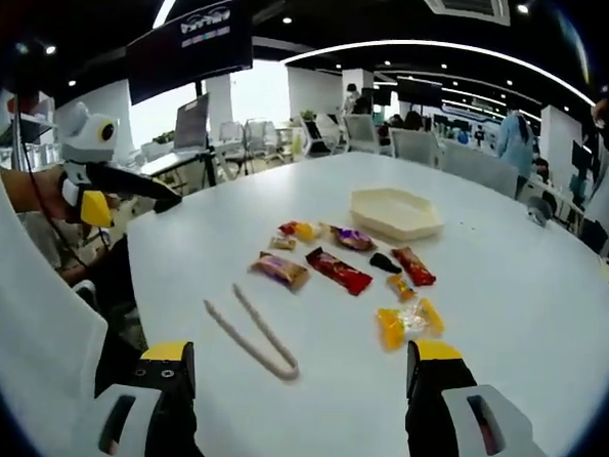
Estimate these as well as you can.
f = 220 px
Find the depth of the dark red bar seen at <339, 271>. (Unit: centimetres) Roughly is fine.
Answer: Around 28 centimetres.
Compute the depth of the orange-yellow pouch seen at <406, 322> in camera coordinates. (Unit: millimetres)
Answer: The depth is 195 millimetres.
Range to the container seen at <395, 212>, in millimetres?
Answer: Somewhere near 450 millimetres.
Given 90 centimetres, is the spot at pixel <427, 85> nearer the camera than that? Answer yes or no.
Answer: No
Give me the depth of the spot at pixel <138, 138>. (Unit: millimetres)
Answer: The spot at pixel <138, 138> sits about 2917 millimetres away.
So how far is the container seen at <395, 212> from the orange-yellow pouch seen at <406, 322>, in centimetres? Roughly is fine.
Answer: Just about 30 centimetres.
